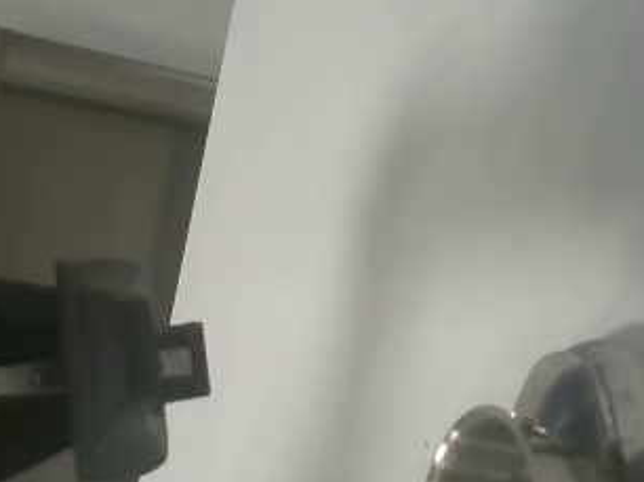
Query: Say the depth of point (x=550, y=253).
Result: About 39.1 centimetres.
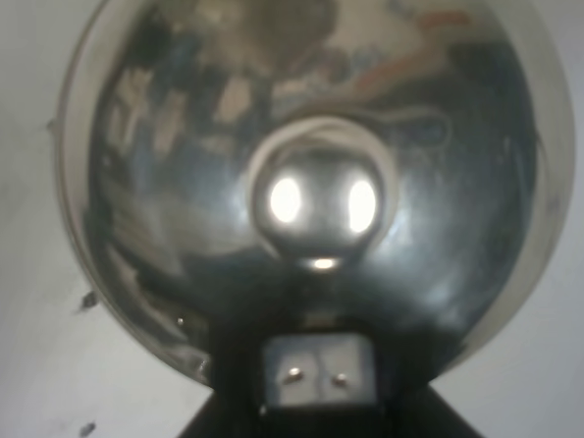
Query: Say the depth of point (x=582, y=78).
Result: About 36.6 centimetres.
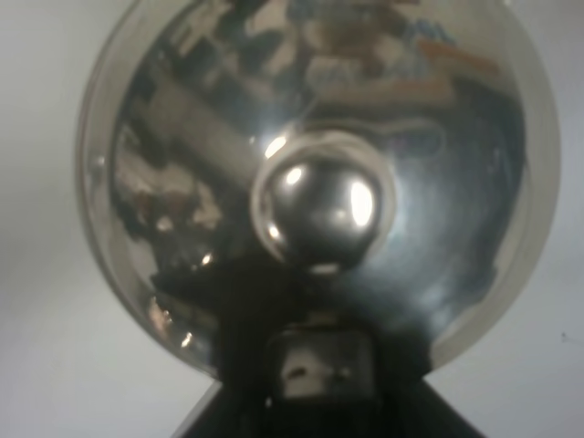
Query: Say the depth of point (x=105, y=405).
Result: About 31.4 centimetres.
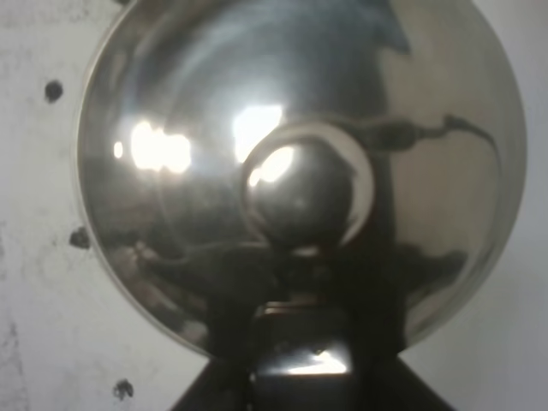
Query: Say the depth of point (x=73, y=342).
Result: About 25.7 centimetres.
